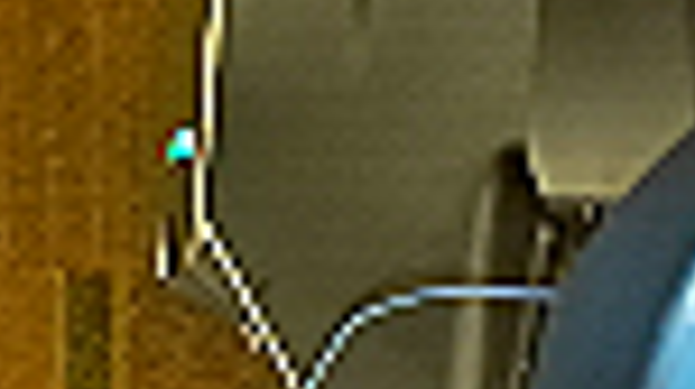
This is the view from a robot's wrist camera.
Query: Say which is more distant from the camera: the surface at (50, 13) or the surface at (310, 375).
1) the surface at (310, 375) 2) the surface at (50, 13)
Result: 2)
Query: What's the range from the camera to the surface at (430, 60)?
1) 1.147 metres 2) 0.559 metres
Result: 2)
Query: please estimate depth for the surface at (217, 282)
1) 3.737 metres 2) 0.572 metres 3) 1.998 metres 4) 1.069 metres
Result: 2)
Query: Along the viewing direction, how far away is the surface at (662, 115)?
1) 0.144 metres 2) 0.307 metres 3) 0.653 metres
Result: 3)
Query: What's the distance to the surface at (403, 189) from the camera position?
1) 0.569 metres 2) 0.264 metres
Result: 1)
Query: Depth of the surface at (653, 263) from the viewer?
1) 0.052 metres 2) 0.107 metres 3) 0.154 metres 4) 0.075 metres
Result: 2)
